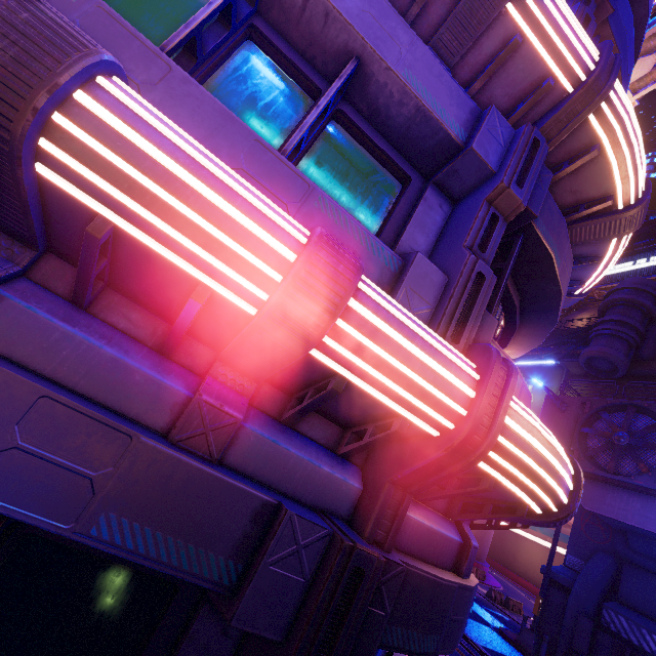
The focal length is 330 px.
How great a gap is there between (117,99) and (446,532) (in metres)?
4.61

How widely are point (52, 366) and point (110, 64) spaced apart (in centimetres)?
187

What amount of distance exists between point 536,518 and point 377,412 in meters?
2.51

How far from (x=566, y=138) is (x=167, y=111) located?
200 inches

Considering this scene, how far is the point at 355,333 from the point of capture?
2244mm

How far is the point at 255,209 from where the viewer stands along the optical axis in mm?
2053

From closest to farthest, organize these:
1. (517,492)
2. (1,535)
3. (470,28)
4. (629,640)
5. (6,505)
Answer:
(6,505) → (1,535) → (517,492) → (470,28) → (629,640)

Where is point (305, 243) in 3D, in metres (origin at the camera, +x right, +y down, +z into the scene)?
(-0.15, -0.56, 2.19)

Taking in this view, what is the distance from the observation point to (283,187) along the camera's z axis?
273cm

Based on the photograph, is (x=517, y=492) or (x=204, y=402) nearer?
(x=204, y=402)

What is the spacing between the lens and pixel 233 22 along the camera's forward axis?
10.3 feet

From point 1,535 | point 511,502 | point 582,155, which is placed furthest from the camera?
point 582,155

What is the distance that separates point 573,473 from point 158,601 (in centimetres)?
423

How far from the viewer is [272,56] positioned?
357 cm

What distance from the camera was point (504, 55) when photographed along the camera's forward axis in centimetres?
401

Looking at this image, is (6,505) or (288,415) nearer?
(6,505)

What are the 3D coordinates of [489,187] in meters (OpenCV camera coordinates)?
(1.79, -1.56, 3.63)

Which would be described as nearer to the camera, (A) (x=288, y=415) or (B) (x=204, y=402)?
(B) (x=204, y=402)

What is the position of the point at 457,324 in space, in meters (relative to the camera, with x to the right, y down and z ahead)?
(1.20, -0.03, 3.04)

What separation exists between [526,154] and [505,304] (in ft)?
7.54

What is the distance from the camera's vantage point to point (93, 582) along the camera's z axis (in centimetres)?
251

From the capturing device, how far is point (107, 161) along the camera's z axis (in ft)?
5.76

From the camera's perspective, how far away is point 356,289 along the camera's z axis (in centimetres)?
230
